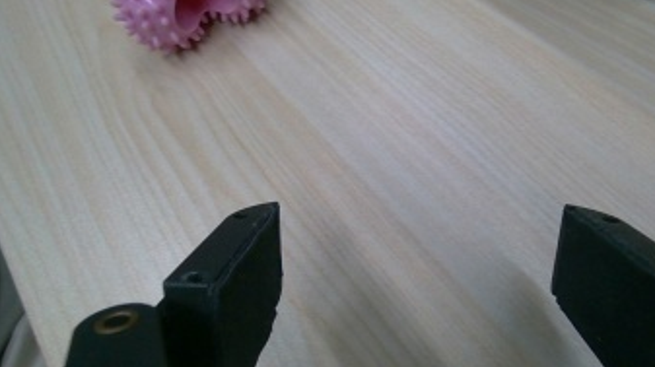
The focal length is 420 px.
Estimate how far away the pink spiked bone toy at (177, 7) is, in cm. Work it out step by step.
Real span: about 5.0 cm
Opposite edges: (117, 7), (261, 7)
Apparent span = 261 - 117 = 144 px
Depth = focal length * real span / apparent span = 420 * 5.0 / 144 = 14.6 cm
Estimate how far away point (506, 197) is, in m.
0.130
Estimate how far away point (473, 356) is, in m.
0.112
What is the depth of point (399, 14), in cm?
16.5
